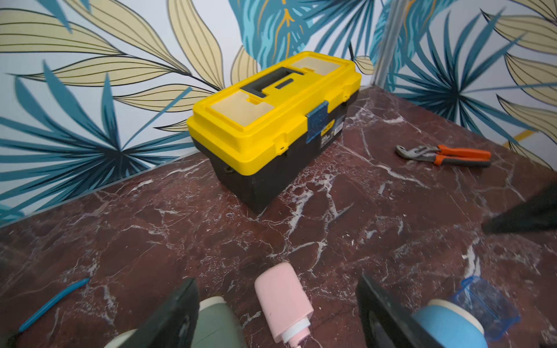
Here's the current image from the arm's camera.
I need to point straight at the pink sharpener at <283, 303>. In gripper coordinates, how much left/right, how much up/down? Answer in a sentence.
Aligning the claw with the pink sharpener at <283, 303> in gripper coordinates takes 0.6 centimeters to the right and 14.4 centimeters down.
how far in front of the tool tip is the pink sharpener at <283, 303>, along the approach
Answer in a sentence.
The axial distance from the jaws to the pink sharpener at <283, 303> is 7.7 centimeters.
